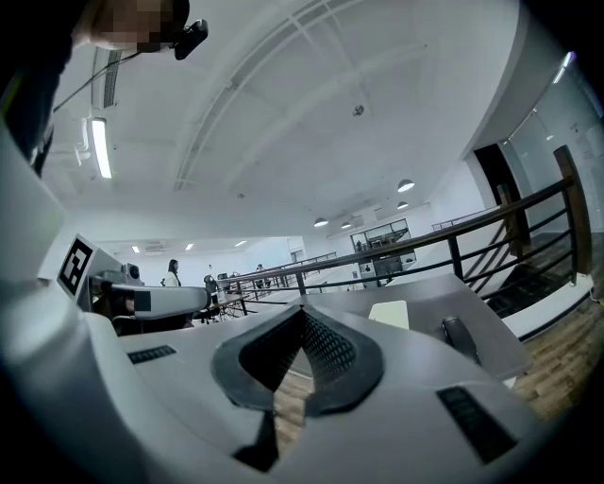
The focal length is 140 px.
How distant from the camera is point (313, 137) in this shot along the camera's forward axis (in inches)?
114.96

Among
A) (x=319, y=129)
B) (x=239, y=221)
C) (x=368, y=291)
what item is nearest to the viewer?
(x=368, y=291)

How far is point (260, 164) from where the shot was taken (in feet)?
11.160

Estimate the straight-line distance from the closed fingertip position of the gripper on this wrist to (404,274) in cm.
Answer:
121.8

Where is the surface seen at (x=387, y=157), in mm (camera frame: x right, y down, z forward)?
(2810, -2632, 3908)

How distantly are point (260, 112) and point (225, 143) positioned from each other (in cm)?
98.6

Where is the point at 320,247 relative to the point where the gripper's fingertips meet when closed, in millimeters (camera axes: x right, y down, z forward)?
(826, 355, 6053)

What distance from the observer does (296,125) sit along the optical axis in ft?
8.223

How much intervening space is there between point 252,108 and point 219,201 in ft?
8.926

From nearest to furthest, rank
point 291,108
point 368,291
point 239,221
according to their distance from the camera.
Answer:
point 368,291 < point 291,108 < point 239,221

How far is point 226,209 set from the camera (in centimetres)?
395.4

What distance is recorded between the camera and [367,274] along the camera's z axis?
8.056 meters

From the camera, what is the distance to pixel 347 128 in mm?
2751

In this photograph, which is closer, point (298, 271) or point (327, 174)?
point (298, 271)

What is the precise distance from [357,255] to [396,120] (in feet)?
12.296

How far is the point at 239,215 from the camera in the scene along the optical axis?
13.823ft

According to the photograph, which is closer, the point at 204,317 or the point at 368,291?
the point at 368,291

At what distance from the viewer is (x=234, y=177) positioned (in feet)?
11.824

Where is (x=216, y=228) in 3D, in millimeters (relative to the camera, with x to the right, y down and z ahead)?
(-2442, -273, 3753)

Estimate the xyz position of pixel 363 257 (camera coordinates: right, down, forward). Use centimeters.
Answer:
(53.2, 16.9, 115.7)

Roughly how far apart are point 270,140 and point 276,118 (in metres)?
0.540

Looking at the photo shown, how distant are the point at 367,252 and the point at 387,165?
4907mm

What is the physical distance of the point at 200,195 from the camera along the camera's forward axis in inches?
134.70

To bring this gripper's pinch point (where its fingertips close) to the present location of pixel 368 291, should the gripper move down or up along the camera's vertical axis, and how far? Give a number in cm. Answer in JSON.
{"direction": "down", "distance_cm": 34.9}

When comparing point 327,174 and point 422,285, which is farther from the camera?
point 327,174

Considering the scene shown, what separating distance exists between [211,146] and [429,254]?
4.594 metres

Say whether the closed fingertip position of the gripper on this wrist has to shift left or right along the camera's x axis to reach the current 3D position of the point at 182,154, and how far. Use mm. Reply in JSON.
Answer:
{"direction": "left", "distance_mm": 2290}
